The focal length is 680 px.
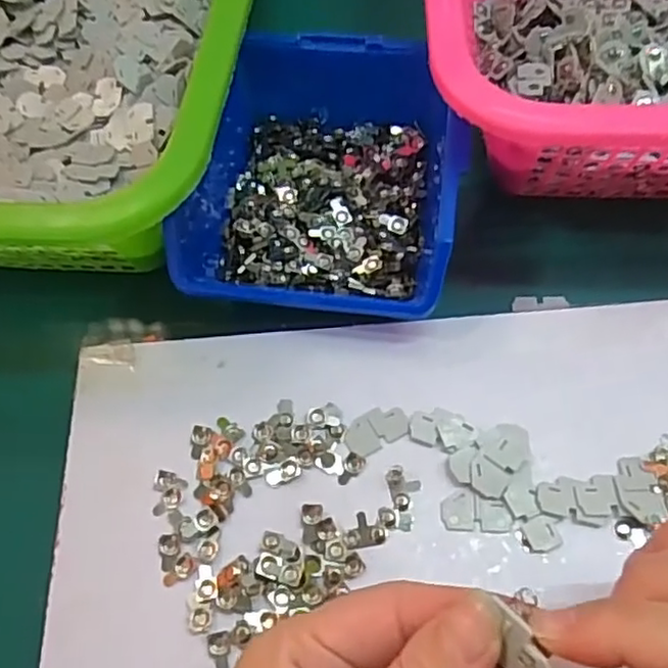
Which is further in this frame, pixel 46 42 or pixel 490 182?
pixel 46 42

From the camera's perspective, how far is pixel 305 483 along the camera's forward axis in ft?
0.891

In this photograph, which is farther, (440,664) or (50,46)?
(50,46)

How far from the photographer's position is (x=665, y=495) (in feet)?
0.847

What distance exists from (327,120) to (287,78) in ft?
0.101

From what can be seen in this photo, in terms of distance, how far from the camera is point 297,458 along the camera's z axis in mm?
273

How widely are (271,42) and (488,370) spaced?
209 millimetres

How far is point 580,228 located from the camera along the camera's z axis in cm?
34.9

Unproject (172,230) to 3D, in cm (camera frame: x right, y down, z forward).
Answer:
(-6.9, -4.4, 28.6)

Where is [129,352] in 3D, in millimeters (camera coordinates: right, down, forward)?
(-91, 8, 300)

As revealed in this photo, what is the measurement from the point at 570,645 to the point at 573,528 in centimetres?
10.2

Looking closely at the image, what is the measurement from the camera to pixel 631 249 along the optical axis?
1.172 ft

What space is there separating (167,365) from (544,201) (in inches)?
8.05

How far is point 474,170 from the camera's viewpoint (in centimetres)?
34.7

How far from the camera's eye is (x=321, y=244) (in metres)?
0.327

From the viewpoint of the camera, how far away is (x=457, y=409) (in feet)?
0.928

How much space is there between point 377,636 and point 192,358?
0.512 ft

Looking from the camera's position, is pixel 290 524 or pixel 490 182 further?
pixel 490 182

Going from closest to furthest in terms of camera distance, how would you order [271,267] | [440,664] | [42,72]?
[440,664], [271,267], [42,72]

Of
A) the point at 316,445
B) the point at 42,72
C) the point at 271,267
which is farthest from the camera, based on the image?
the point at 42,72

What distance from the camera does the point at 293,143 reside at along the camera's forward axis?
0.353 m

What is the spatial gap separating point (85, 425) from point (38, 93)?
213 millimetres

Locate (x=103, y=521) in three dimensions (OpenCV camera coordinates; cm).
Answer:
(-9.1, 7.4, 26.8)
